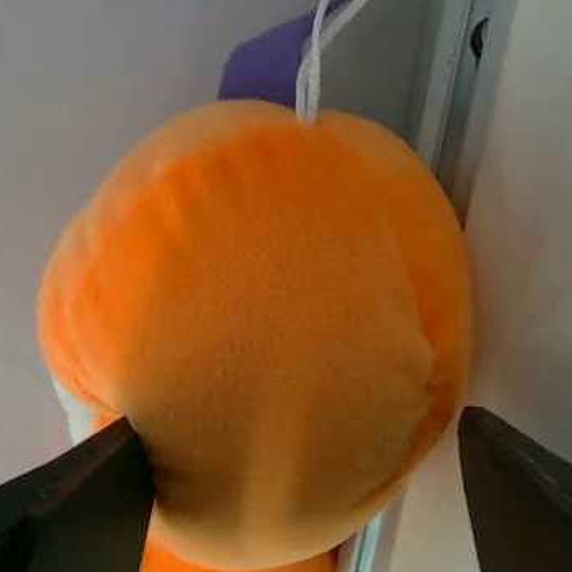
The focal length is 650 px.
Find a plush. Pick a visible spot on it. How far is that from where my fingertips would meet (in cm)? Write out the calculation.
Where the fingertips would meet: pixel (308, 425), depth ≈ 14.9 cm
Plush: pixel (257, 291), depth ≈ 12.5 cm
Forward = object depth - fingertip depth = 12.5 - 14.9 = -2.4 cm
Right of the fingertips ≈ -1.0 cm
Down from the fingertips ≈ -2.9 cm
Distance = √(forward² + right² + down²) = √((-2.4)² + (-1.0)² + (-2.9)²) = 3.9 cm
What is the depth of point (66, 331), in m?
0.131
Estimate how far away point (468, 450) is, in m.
0.140
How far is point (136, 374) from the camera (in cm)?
12.2
